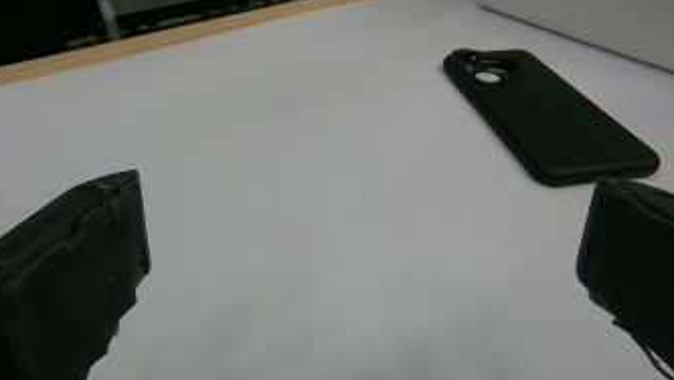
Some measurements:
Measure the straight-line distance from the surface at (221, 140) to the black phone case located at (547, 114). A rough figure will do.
roughly 216mm

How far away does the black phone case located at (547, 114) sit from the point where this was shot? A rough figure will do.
roughly 294mm

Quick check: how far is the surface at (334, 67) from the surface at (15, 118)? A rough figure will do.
roughly 241mm

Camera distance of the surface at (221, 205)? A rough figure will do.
roughly 237mm

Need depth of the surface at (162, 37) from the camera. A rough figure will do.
roughly 465mm

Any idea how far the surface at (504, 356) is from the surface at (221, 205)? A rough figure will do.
roughly 153mm

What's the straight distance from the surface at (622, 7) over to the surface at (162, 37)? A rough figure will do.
roughly 437mm

